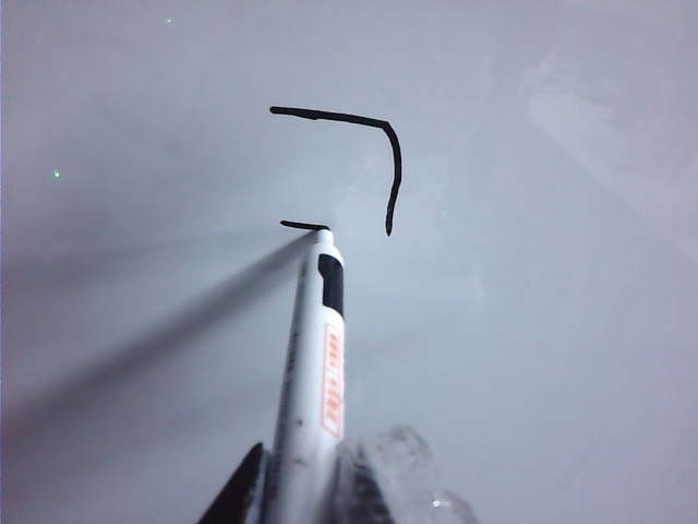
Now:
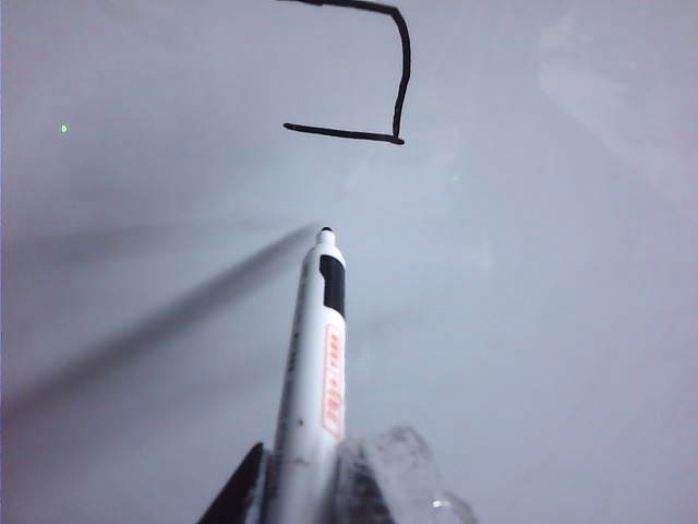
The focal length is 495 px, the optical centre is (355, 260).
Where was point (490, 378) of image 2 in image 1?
[485, 446]
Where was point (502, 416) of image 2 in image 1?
[497, 481]
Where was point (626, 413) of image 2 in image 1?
[618, 476]
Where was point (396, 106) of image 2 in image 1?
[388, 206]
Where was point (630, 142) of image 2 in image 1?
[614, 233]
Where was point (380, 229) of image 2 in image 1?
[374, 311]
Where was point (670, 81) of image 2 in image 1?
[649, 179]
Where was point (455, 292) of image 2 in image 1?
[449, 367]
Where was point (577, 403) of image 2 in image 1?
[570, 468]
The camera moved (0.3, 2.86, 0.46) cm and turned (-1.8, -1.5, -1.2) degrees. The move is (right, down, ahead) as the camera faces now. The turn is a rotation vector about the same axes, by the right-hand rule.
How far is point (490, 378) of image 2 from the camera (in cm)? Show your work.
In image 1: (485, 446)
Lens distortion: small
With the camera's turn undone = (485, 446) rotated by (1.8, 1.5, 1.2) degrees = (494, 432)
Shift in y = 432 - 378 = 54 px
Pixels from centre = 432 - 260 = 172 px
Depth = (focal length * move down - pixels from centre * move ahead) / shift = (495 * 2.86 - 172 * 0.46) / 54 = (1415.7 - 79.12) / 54 = 1336.58 / 54 = 24.8 cm
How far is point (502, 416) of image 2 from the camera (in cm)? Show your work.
In image 1: (497, 481)
Lens distortion: small
With the camera's turn undone = (497, 481) rotated by (1.8, 1.5, 1.2) degrees = (505, 467)
Shift in y = 467 - 416 = 51 px
Pixels from centre = 467 - 260 = 207 px
Depth = (focal length * move down - pixels from centre * move ahead) / shift = (495 * 2.86 - 207 * 0.46) / 51 = (1415.7 - 95.22) / 51 = 1320.48 / 51 = 25.9 cm
